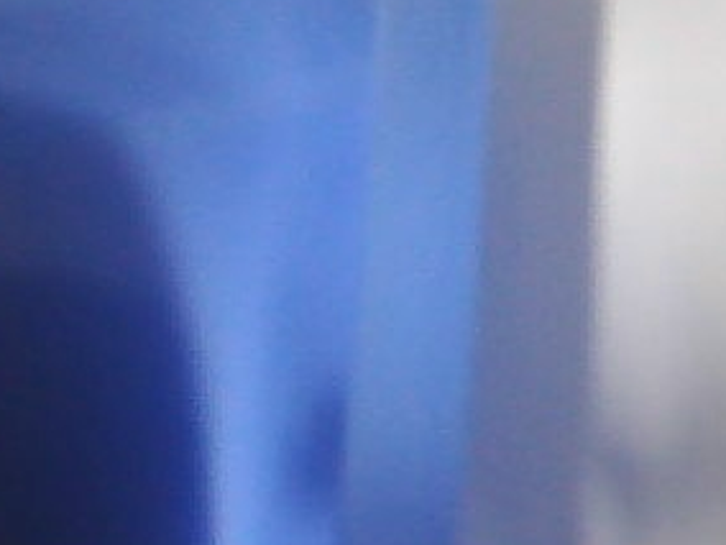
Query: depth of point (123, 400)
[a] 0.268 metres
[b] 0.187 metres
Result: b
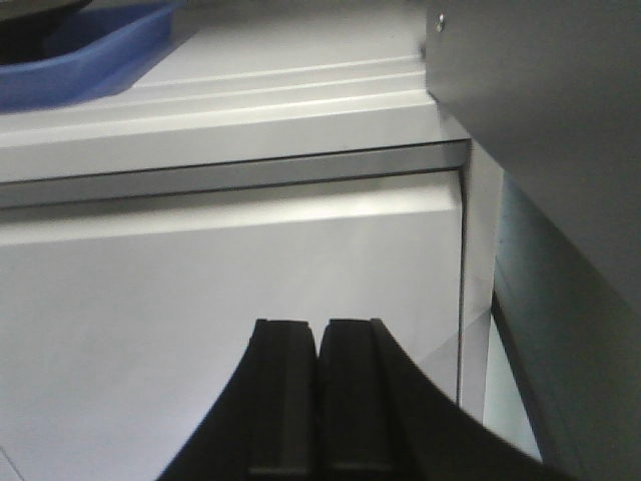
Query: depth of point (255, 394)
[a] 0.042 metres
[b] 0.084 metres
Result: b
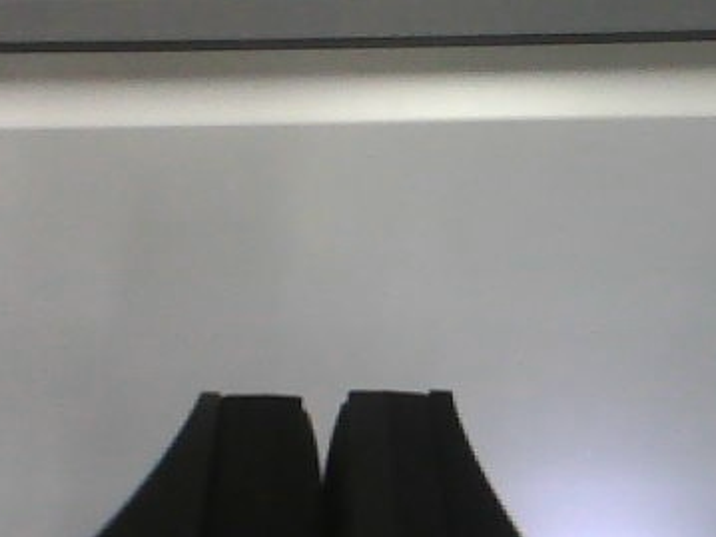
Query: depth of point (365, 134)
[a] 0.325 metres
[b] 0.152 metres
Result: a
